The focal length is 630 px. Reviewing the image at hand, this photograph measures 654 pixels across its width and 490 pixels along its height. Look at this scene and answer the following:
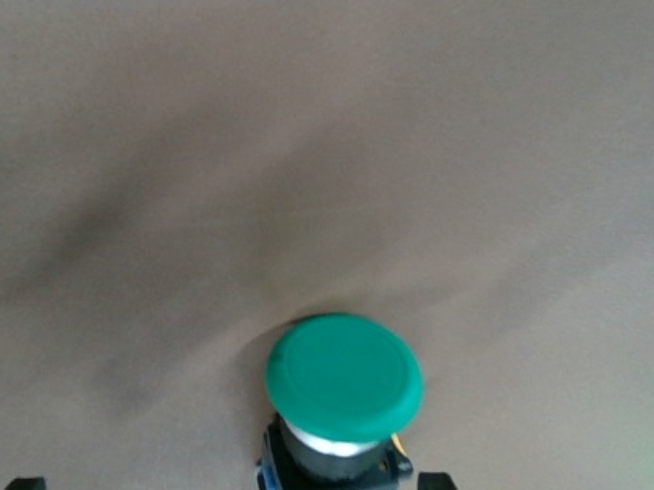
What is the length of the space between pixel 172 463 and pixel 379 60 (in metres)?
0.129

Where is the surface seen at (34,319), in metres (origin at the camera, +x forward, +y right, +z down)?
(0.141, -0.068, 0.017)

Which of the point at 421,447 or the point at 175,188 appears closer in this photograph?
the point at 175,188

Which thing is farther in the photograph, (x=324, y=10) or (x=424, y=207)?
(x=424, y=207)

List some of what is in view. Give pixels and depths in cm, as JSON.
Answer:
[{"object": "green-capped button", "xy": [342, 380], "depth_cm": 15.1}]

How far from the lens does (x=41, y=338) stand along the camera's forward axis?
0.145 meters

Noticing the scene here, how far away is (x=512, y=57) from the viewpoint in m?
0.142

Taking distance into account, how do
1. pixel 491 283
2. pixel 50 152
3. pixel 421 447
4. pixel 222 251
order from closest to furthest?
1. pixel 50 152
2. pixel 222 251
3. pixel 491 283
4. pixel 421 447

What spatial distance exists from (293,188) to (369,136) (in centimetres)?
2.1

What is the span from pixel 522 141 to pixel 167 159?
0.084 m

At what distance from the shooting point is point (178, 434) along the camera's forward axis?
0.177 metres

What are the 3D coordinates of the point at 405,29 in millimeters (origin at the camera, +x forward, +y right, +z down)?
(130, 16, -44)

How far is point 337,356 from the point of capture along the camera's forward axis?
0.511 feet

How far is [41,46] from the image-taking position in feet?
0.362

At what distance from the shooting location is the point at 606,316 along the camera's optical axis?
0.665 ft

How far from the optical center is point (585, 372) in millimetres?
217

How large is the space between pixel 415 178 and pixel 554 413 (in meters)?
0.120

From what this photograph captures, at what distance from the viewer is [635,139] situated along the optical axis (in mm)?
166
